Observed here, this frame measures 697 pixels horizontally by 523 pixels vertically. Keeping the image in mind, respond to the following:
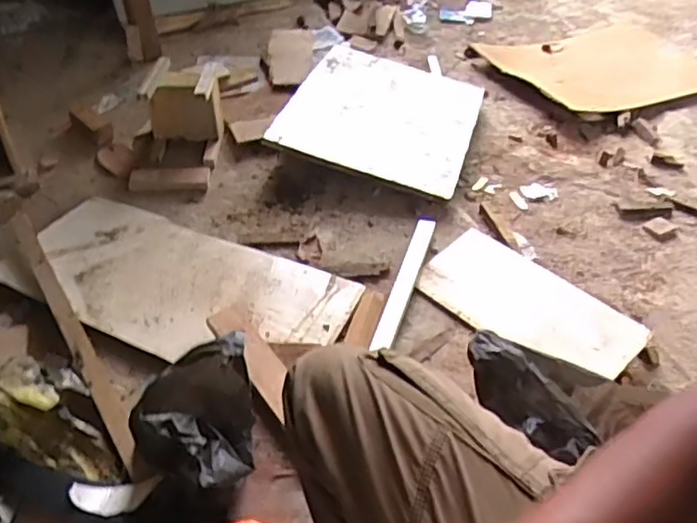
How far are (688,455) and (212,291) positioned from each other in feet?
2.502

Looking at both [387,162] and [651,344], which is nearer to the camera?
[651,344]

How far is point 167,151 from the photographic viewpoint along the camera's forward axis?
129.4 cm

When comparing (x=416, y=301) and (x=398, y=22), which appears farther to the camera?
(x=398, y=22)

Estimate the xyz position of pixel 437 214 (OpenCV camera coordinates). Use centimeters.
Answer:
(16.1, -8.5, 116.8)

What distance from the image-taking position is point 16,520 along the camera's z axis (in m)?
0.732

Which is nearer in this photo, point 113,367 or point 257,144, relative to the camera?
point 113,367

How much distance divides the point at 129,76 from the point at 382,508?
1374 millimetres

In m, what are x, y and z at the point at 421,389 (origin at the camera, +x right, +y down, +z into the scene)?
(0.060, 0.106, 0.532)

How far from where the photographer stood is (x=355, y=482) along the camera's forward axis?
502 millimetres

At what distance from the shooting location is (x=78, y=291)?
97.6 cm

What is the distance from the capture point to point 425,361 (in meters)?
0.955

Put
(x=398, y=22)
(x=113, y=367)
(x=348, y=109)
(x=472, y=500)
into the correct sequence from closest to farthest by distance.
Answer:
1. (x=472, y=500)
2. (x=113, y=367)
3. (x=348, y=109)
4. (x=398, y=22)

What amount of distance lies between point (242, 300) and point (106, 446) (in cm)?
30.3

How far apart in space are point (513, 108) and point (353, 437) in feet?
4.037

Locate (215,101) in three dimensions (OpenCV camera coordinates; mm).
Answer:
(-269, -323, 1272)

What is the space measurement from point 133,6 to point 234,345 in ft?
3.649

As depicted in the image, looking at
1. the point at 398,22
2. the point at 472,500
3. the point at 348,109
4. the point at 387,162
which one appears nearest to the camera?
the point at 472,500

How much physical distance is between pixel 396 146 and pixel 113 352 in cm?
67.0

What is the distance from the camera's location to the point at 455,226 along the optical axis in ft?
3.798

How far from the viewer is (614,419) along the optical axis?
0.747 m

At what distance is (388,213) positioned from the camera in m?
1.168

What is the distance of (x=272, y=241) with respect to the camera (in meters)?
1.125
